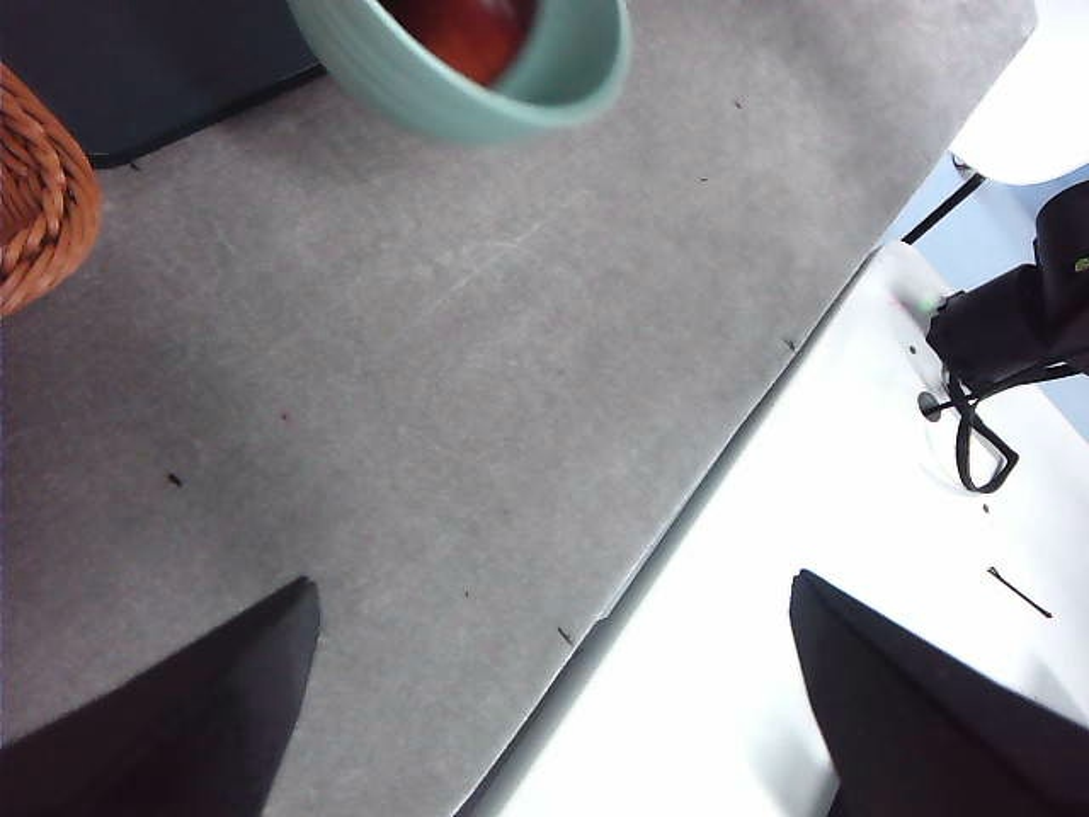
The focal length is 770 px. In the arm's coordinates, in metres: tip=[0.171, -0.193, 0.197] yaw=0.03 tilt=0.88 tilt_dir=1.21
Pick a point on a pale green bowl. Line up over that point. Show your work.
Pale green bowl: pixel (444, 111)
Where the gripper would land: (347, 691)
Error right in the image: about -0.006 m (as if seen from straight overhead; perspective puts the point's pixel right of the landing spot)
Error up in the image: about 0.174 m
Image right, in the arm's axes = (cos(yaw), sin(yaw)) = (cos(0.03), sin(0.03)) = (1.000, 0.030)
Image up, in the arm's axes = (-sin(yaw), cos(yaw)) = (-0.030, 1.000)
Move = error right * image right + error up * image up = -0.006 * (1.000, 0.030) + 0.174 * (-0.030, 1.000) = (-0.011, 0.174) m
Goal = tip + move = (0.171, -0.193) + (-0.011, 0.174) = (0.160, -0.019) m
Length of the move = sqrt((-0.011)^2 + 0.174^2) = 0.174 m
Lined up to begin with (within 0.02 m)? 0.174 >= 0.02, so no
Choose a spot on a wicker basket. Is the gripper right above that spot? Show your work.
Wicker basket: pixel (51, 199)
Where the gripper would land: (347, 691)
Error right in the image: about -0.108 m
Error up in the image: about 0.119 m
Image right, in the arm's axes = (cos(yaw), sin(yaw)) = (cos(0.03), sin(0.03)) = (1.000, 0.030)
Image up, in the arm's axes = (-sin(yaw), cos(yaw)) = (-0.030, 1.000)
Move = error right * image right + error up * image up = -0.108 * (1.000, 0.030) + 0.119 * (-0.030, 1.000) = (-0.112, 0.116) m
Goal = tip + move = (0.171, -0.193) + (-0.112, 0.116) = (0.059, -0.077) m
Length of the move = sqrt((-0.112)^2 + 0.116^2) = 0.161 m
Lined up (within 0.02 m)? 0.161 >= 0.02, so no
